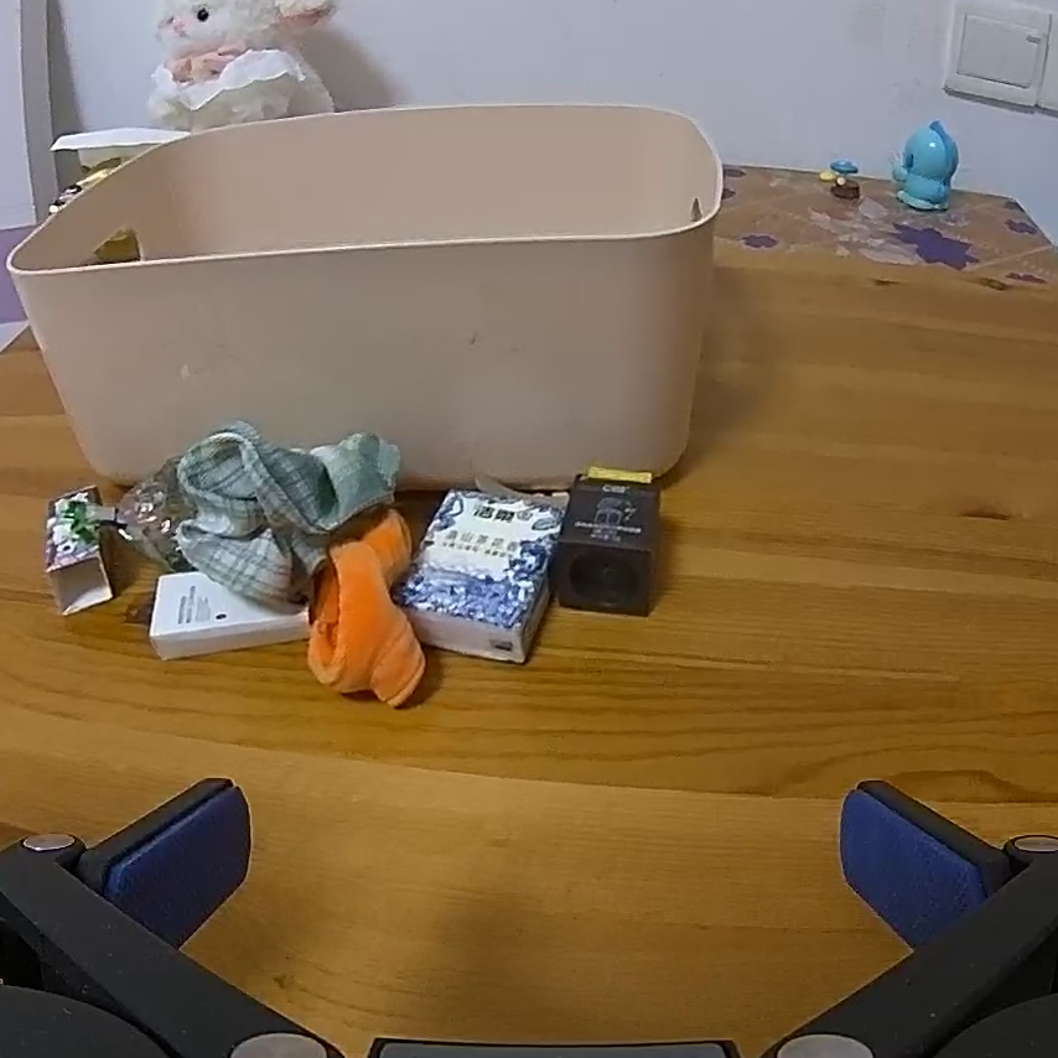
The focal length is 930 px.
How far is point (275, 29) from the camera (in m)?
0.609
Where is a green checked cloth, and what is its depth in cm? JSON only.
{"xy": [270, 507], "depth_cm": 29.4}
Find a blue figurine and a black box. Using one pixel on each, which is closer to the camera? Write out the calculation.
Blue figurine: pixel (924, 166), depth ≈ 64.6 cm
Black box: pixel (601, 569), depth ≈ 33.1 cm
Compare the depths: 33.1 < 64.6
Closer: black box
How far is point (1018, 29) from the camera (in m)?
0.618
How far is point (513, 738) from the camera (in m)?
0.299
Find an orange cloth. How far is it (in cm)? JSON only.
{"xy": [361, 636], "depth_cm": 29.8}
